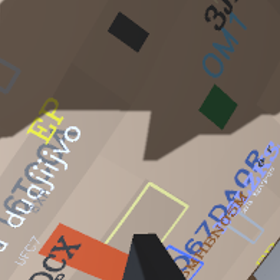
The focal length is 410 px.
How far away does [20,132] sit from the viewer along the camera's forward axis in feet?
0.51

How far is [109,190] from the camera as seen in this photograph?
7.25 inches

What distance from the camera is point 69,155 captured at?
170 millimetres

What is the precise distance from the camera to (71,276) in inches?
7.58

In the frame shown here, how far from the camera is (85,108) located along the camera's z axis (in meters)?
0.17
